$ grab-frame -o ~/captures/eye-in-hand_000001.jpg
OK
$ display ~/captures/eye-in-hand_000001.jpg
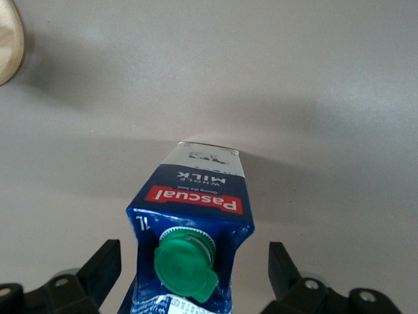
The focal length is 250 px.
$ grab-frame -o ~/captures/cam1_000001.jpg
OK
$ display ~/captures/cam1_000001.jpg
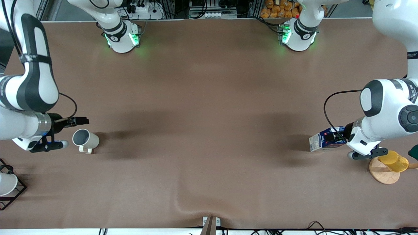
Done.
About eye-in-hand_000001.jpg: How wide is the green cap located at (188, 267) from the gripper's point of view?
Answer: I'd put it at 3.1 cm.
